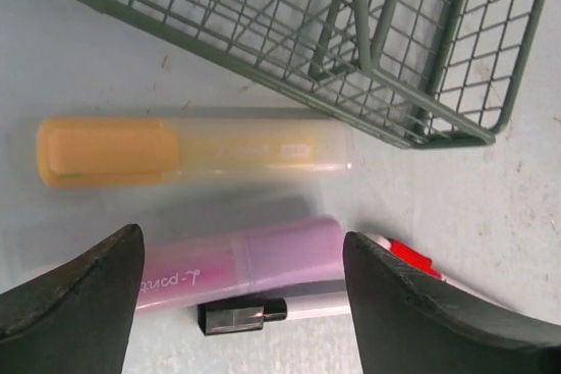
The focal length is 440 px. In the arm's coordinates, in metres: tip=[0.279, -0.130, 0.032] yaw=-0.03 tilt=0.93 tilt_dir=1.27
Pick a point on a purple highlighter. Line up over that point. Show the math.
Purple highlighter: pixel (208, 269)
Going straight down, the gripper lands at: (241, 240)
Error right in the image ≈ -0.012 m
Error up in the image ≈ -0.009 m
Image right, in the arm's axes = (cos(yaw), sin(yaw)) = (cos(-0.03), sin(-0.03)) = (1.000, -0.030)
Image up, in the arm's axes = (-sin(yaw), cos(yaw)) = (0.030, 1.000)
Move = error right · image right + error up · image up = -0.012 · (1.000, -0.030) + (-0.009) · (0.030, 1.000) = (-0.012, -0.009) m
New position = tip + move = (0.279, -0.130) + (-0.012, -0.009) = (0.267, -0.139) m
Distance to move = √((-0.012)² + (-0.009)²) = 0.015 m
Lined up before moving (within 0.02 m)? 0.015 < 0.02, so yes
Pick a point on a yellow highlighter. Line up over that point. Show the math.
Yellow highlighter: pixel (94, 151)
Going straight down, the gripper lands at: (241, 240)
Error right in the image ≈ -0.048 m
Error up in the image ≈ 0.031 m
Image right, in the arm's axes = (cos(yaw), sin(yaw)) = (cos(-0.03), sin(-0.03)) = (1.000, -0.030)
Image up, in the arm's axes = (-sin(yaw), cos(yaw)) = (0.030, 1.000)
Move = error right · image right + error up · image up = -0.048 · (1.000, -0.030) + 0.031 · (0.030, 1.000) = (-0.047, 0.032) m
New position = tip + move = (0.279, -0.130) + (-0.047, 0.032) = (0.232, -0.098) m
Distance to move = √((-0.047)² + 0.032²) = 0.057 m
Lined up before moving (within 0.02 m)? 0.057 ≥ 0.02, so no
